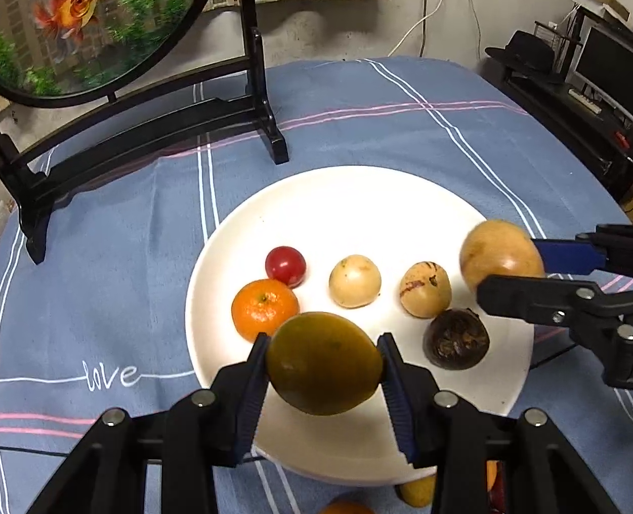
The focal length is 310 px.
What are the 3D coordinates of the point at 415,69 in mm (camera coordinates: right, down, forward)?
(176, -339, 466)

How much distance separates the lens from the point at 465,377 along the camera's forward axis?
19.1 cm

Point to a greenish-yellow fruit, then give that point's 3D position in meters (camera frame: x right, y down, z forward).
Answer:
(324,363), at (0.002, 0.033, 0.092)

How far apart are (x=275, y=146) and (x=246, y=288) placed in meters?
0.198

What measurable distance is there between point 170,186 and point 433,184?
280 millimetres

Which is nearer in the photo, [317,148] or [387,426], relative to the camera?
[387,426]

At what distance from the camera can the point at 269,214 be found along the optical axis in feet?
0.860

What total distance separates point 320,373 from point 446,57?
1.296 meters

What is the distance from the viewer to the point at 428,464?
0.204ft

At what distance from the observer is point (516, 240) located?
0.118 m

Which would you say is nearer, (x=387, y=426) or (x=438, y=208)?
(x=387, y=426)

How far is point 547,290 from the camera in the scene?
0.094 meters

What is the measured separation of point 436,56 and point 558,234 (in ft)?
3.409

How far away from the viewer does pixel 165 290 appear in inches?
9.61

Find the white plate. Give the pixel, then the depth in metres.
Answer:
(349, 203), 0.277 metres

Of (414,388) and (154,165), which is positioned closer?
(414,388)

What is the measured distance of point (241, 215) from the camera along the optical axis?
0.822ft

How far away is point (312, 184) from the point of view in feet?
0.900

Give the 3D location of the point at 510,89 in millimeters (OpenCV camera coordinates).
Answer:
(735, -644, 889)
